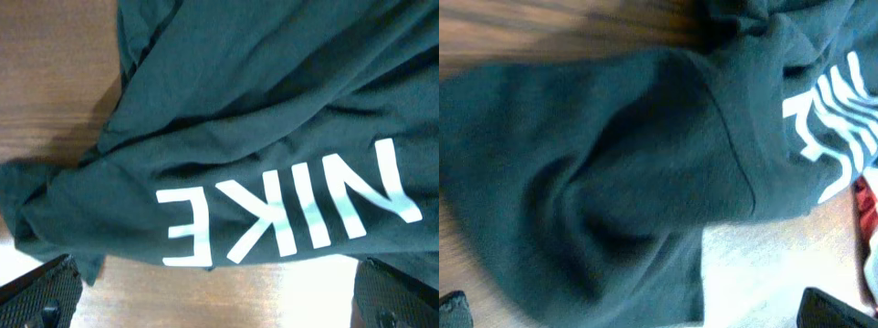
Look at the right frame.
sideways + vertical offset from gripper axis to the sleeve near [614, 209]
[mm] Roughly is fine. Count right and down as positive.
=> (-9, -2)
